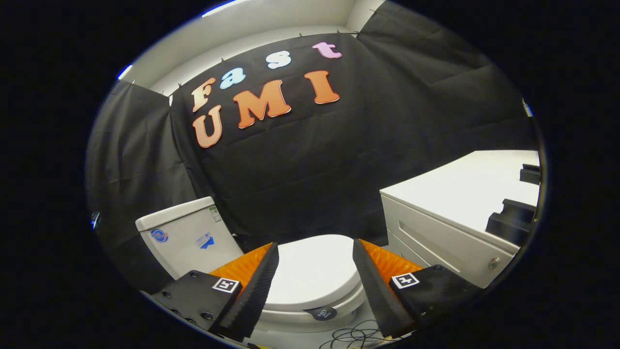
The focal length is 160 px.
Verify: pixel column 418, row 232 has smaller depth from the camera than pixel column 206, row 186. Yes
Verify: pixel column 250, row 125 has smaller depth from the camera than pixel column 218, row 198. Yes
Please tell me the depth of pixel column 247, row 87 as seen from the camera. 99 centimeters
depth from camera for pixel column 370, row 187 108 centimeters
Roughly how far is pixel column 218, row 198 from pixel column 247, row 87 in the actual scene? 116 centimeters
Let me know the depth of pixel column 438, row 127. 87 centimeters
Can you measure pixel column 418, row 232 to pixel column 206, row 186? 158 centimeters
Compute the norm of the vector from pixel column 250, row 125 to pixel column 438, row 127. 148 centimeters
